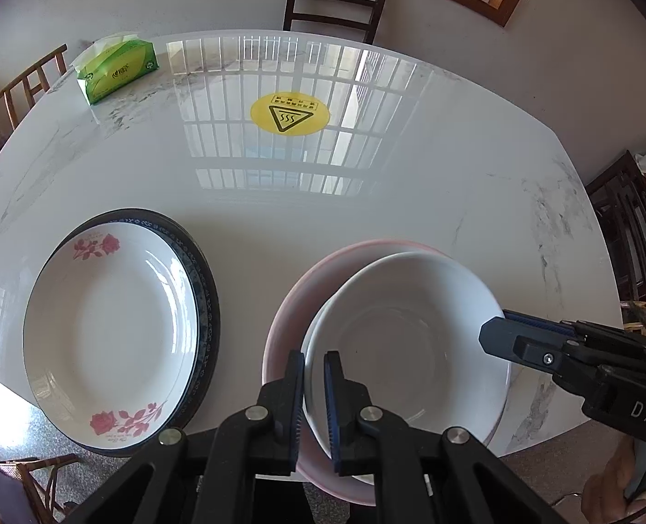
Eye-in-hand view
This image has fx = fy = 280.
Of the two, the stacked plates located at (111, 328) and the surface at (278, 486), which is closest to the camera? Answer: stacked plates located at (111, 328)
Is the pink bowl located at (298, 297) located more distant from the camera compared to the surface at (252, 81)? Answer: No
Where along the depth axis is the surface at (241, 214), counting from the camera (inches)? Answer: 10
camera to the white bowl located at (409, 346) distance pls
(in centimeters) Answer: 16
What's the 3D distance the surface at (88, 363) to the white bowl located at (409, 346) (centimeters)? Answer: 24
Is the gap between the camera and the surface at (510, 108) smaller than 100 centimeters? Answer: Yes
